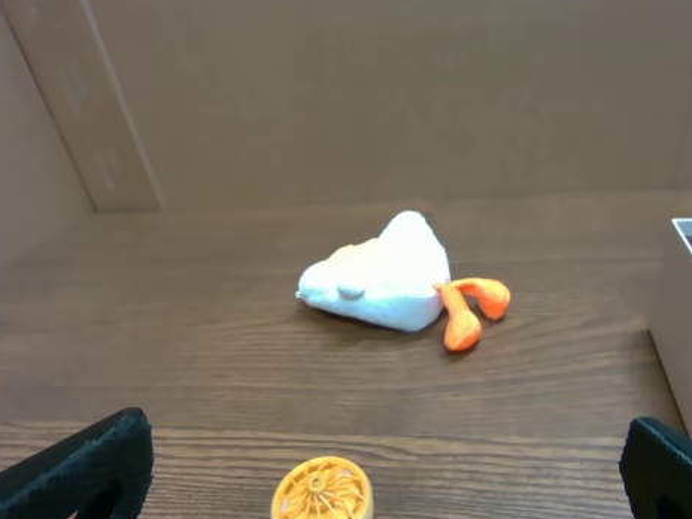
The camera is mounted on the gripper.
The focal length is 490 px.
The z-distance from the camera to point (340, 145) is 601 mm.
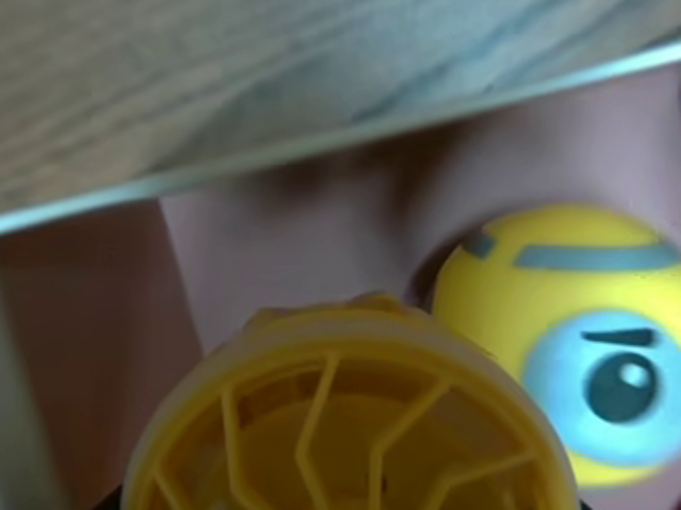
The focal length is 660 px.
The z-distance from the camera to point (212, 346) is 171 mm.
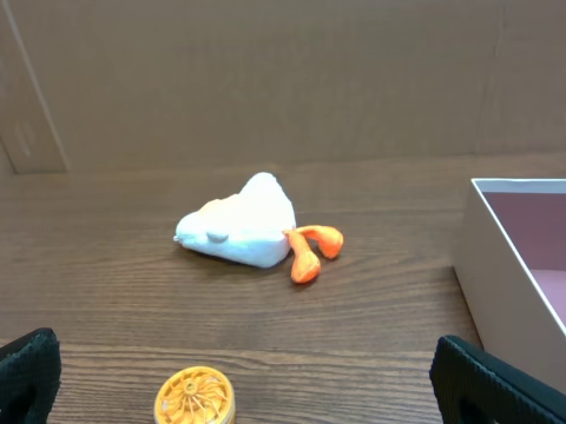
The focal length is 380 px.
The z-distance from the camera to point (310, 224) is 456 mm.
